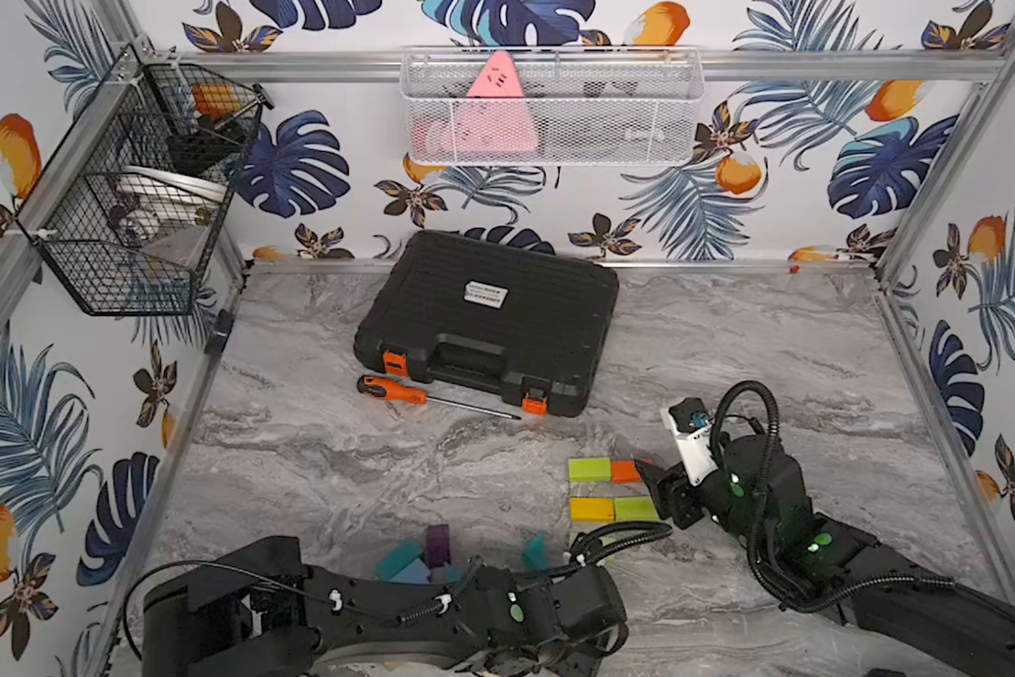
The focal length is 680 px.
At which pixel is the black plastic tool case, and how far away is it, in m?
(526, 326), 1.043 m
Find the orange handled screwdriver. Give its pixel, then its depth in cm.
(370, 387), 104.4 cm
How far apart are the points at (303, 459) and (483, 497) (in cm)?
27.1
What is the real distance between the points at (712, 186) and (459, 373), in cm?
52.3
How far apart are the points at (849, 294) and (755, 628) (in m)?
0.64
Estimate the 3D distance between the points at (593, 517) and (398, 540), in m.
0.27
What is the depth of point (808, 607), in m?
0.61
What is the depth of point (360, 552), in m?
0.92
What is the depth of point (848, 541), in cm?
62.7
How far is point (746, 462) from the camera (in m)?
0.65
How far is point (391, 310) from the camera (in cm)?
107.9
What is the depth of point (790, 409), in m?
1.05
